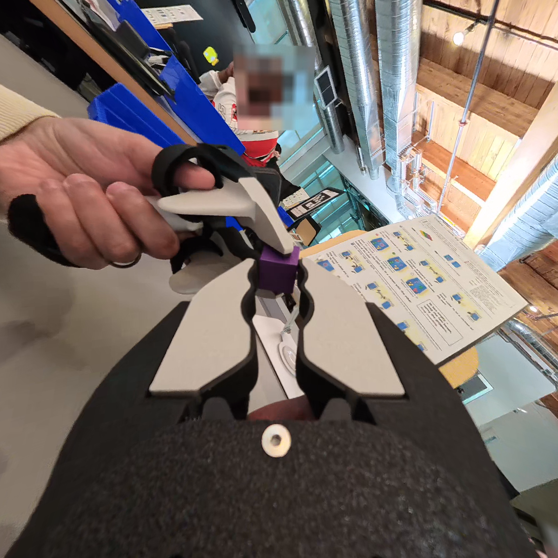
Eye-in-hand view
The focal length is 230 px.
What distance is the printed instruction sheet at <423, 286> from the camera at?
1.5 feet.
Distance of the printed instruction sheet at <423, 286> relative to the point at <377, 94>?
16.2 feet.
Say whether the point at <377, 94> is located less than 8.5 feet from the camera that shot this. Write 1 for yes and 0 for no.
0
Estimate the distance between the camera and the point at <192, 51>.
9.9 feet.
